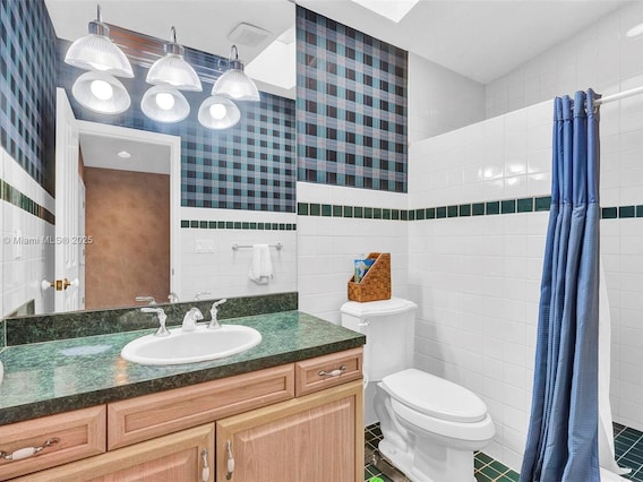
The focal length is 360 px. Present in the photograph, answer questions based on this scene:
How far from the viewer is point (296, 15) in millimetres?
1906

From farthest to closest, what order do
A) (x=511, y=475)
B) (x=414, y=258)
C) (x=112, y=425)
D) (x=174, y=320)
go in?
1. (x=414, y=258)
2. (x=511, y=475)
3. (x=174, y=320)
4. (x=112, y=425)

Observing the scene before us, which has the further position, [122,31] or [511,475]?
[511,475]

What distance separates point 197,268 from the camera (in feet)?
5.26

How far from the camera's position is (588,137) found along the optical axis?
1.53 metres

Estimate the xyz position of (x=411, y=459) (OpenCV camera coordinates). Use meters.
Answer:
(0.45, 1.10, 1.82)

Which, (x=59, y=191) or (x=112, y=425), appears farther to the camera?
(x=59, y=191)

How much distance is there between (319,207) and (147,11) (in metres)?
1.18

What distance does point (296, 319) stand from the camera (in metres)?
1.66

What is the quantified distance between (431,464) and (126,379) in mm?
1445

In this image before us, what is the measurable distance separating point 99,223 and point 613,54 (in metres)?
2.90

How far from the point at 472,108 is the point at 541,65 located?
1.62 feet

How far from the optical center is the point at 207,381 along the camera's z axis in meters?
1.04

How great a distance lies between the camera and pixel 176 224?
1.57 metres

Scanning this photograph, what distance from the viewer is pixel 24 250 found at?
1.18 meters

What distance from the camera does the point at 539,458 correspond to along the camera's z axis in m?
1.62

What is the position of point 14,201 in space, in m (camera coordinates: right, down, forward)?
(-0.99, -0.13, 1.12)

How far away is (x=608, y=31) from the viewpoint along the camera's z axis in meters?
2.17

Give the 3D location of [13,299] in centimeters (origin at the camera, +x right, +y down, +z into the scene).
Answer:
(-102, 19, 115)

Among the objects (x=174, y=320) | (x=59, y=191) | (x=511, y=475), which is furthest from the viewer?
(x=511, y=475)

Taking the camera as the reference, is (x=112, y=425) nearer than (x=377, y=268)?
Yes

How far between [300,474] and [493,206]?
63.0 inches

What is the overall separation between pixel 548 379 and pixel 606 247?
1.08 m
